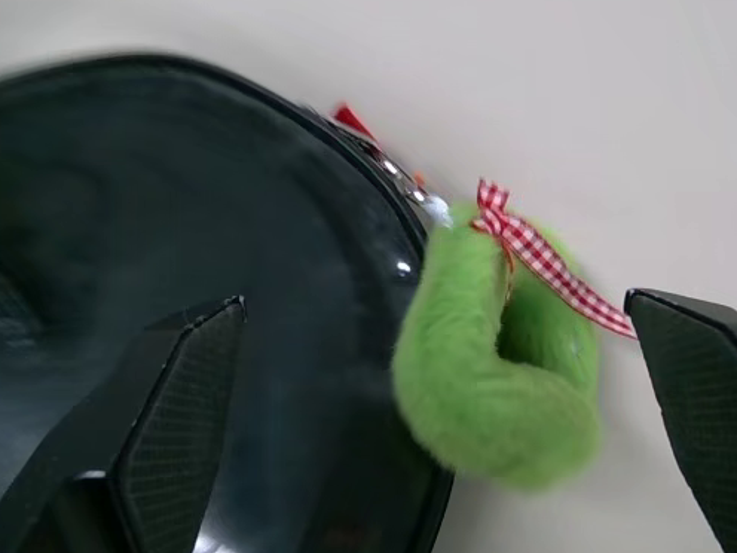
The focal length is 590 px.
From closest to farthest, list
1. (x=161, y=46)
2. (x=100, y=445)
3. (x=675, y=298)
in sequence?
(x=100, y=445)
(x=675, y=298)
(x=161, y=46)

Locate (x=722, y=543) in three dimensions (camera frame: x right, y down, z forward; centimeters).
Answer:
(4.6, 3.5, 7.6)

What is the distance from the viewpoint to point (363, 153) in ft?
0.52

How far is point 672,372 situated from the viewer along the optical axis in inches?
3.52

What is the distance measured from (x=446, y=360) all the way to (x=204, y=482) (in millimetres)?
47

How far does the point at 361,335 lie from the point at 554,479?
53 millimetres

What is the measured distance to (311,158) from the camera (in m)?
0.16

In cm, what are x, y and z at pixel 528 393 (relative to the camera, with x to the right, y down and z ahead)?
(2.9, 2.1, 10.8)

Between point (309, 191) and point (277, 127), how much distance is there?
2.2 cm

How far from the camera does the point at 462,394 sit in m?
0.11

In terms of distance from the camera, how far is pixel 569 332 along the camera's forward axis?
0.14m

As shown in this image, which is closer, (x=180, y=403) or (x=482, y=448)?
(x=180, y=403)

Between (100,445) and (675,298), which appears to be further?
(675,298)

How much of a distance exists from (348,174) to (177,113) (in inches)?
2.16

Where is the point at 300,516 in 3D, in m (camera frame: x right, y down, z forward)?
(-0.014, 0.048, 0.120)

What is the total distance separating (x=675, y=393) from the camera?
89 mm

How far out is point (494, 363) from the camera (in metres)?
0.11

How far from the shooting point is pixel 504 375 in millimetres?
109

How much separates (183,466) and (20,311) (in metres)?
0.09

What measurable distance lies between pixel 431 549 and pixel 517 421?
0.120ft

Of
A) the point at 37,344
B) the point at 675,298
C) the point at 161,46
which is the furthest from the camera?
the point at 161,46

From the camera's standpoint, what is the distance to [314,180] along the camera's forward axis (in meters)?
0.16

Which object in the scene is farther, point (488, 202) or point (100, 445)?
point (488, 202)
